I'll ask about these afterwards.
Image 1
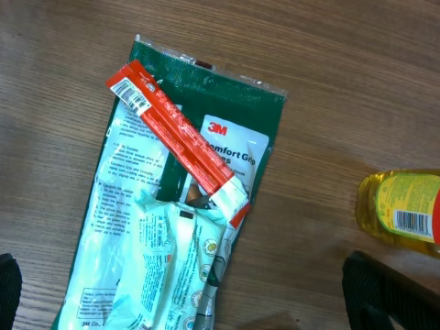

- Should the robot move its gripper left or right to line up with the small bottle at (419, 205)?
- right
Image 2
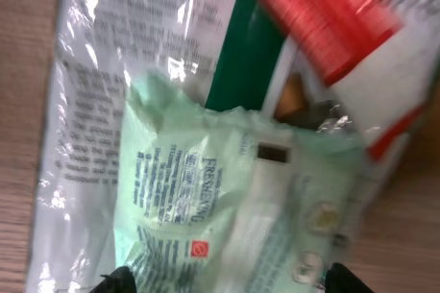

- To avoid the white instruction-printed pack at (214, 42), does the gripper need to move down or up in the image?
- down
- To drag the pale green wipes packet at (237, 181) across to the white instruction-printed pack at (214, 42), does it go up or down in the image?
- up
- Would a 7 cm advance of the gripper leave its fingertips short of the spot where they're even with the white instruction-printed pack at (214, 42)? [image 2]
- no
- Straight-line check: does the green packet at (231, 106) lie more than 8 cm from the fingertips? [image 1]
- yes
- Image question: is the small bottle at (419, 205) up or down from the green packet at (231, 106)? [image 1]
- down
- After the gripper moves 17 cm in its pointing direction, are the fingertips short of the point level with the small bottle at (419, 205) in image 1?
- no
